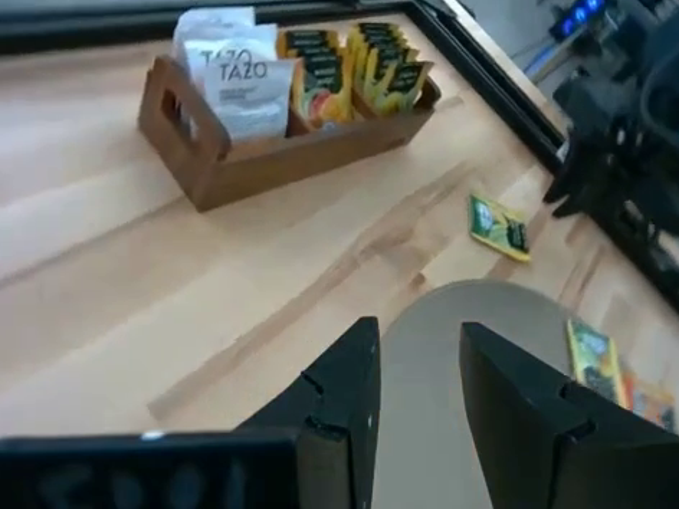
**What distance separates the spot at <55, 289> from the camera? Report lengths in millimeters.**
254 millimeters, roughly.

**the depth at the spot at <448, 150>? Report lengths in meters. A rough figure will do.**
Approximately 0.51 meters.

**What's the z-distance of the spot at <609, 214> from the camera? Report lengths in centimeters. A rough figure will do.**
Roughly 58 centimeters.

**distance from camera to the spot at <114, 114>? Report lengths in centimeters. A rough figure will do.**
33 centimeters.

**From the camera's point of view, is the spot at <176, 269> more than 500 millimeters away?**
no

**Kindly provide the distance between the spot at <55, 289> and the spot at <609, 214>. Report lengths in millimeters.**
The distance is about 597 millimeters.

